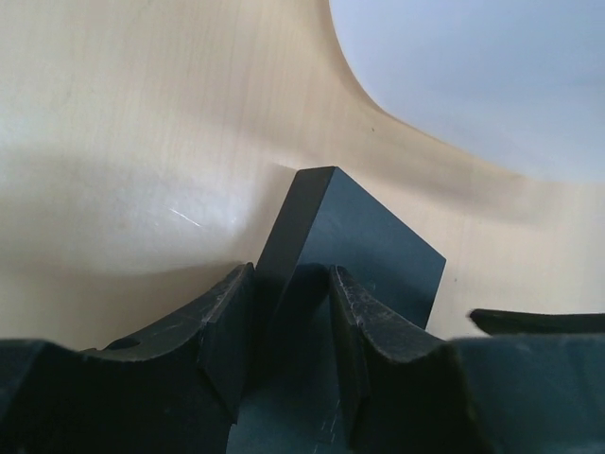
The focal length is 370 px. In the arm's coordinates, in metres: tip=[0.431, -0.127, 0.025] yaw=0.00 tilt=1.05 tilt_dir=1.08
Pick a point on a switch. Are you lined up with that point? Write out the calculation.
Switch: pixel (350, 247)
Spot straight below the gripper: (290, 272)
Gap right in the image ≈ 0.023 m
Gap up in the image ≈ 0.009 m
Image right, in the arm's axes = (cos(yaw), sin(yaw)) = (cos(0.00), sin(0.00)) = (1.000, 0.000)
Image up, in the arm's axes = (-sin(yaw), cos(yaw)) = (0.000, 1.000)
Move = gap right × image right + gap up × image up = 0.023 × (1.000, 0.000) + 0.009 × (0.000, 1.000) = (0.023, 0.009) m
Target = tip + move = (0.431, -0.127) + (0.023, 0.009) = (0.454, -0.118) m
Length of the move = √(0.023² + 0.009²) = 0.025 m
Lined up (within 0.02 m)? 0.025 ≥ 0.02, so no
